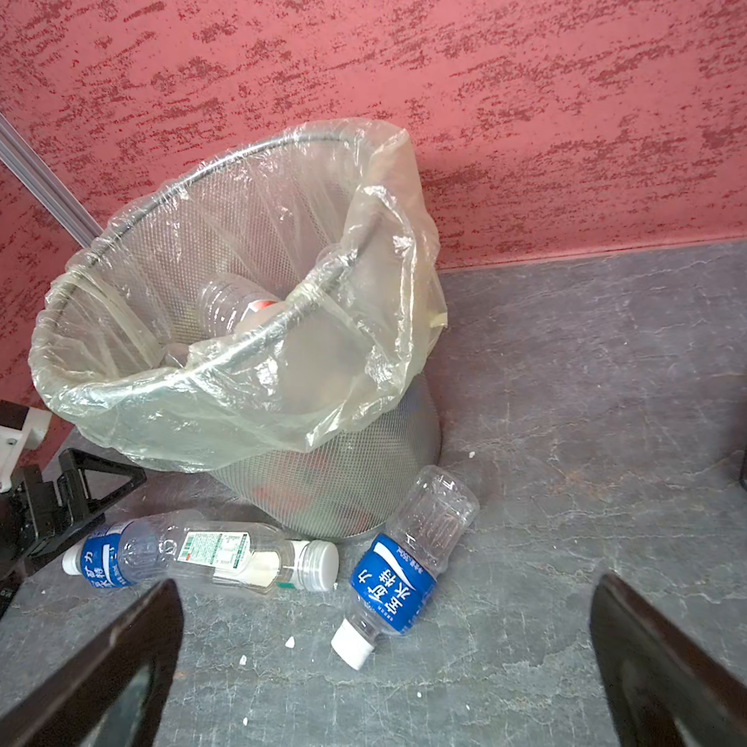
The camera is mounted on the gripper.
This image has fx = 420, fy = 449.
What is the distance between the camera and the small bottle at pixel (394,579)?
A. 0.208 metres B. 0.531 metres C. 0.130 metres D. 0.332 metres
D
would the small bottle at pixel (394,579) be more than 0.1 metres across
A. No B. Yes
A
